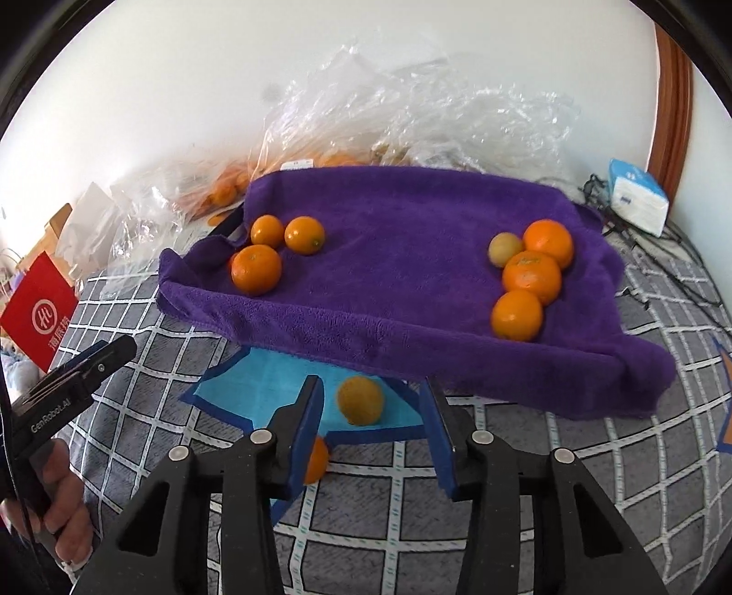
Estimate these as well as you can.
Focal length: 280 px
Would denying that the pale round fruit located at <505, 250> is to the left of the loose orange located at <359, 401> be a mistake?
no
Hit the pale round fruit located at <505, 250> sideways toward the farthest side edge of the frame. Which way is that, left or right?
left
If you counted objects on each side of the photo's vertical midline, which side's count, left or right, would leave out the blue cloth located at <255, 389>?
right
